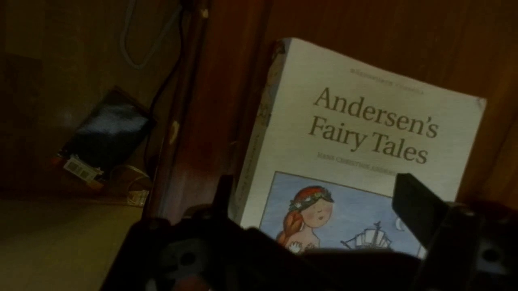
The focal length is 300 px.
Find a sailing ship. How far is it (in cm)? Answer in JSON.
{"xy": [371, 239], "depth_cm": 19.0}
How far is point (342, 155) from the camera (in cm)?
17.7
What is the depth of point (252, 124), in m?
0.183
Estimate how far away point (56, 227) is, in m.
0.514
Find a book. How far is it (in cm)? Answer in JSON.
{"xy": [357, 124], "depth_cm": 17.6}
